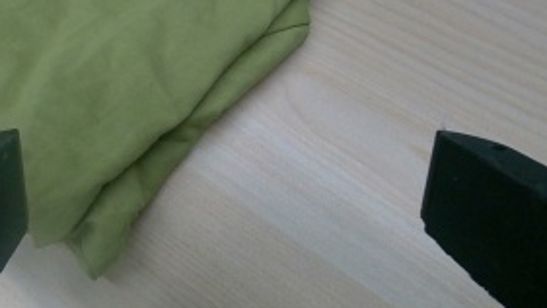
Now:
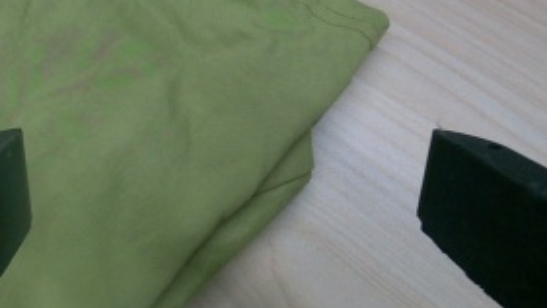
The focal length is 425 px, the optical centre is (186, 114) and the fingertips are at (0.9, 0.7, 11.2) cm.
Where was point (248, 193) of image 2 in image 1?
[263, 26]
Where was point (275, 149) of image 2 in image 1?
out of view
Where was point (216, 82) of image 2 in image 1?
out of view
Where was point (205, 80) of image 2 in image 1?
out of view
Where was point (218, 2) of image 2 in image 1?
out of view
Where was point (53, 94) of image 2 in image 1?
out of view
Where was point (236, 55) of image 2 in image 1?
out of view
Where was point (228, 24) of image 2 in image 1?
out of view
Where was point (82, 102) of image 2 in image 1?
out of view
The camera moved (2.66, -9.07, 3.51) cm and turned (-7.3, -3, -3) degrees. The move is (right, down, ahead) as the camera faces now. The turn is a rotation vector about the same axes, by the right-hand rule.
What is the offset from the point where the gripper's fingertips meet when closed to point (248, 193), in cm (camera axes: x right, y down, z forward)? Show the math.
In image 1: (263, 26)
Lens distortion: small
Without the rotation = (263, 26) rotated by (7.3, 3, 3) degrees = (296, -29)
Parallax in y = -29 − 193 = -222 px
Pixels from centre = -29 − 114 = -143 px
Depth = (focal length × move down − pixels from centre × move ahead) ÷ parallax = (425 × (-9.07) − (-143) × 3.51) ÷ (-222) = (-3854.75 − (-501.93)) ÷ (-222) = -3352.82 ÷ (-222) = 15.1 cm
Right of the camera = (x − centre x) × depth ÷ focal length = (248 − 186) × 15.1 ÷ 425 = 2.2 cm
Down from the camera = (y − centre y) × depth ÷ focal length = (193 − 114) × 15.1 ÷ 425 = 2.8 cm
Offset = (right, down, depth) − fingertips = (2.2, 2.8, 15.1) − (0.9, 0.7, 11.2) = (1.3, 2.1, 3.9) cm
Between the fingers? no
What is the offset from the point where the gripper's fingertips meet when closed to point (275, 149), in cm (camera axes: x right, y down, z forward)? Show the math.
In image 1: out of view, so can't triangulate
Depth ≈ 15.8 cm
Right of the camera = (x − centre x) × depth ÷ focal length = (275 − 186) × 15.8 ÷ 425 = 3.3 cm
Down from the camera = (y − centre y) × depth ÷ focal length = (149 − 114) × 15.8 ÷ 425 = 1.3 cm
Offset = (right, down, depth) − fingertips = (3.3, 1.3, 15.8) − (0.9, 0.7, 11.2) = (2.4, 0.6, 4.6) cm
Between the fingers? no
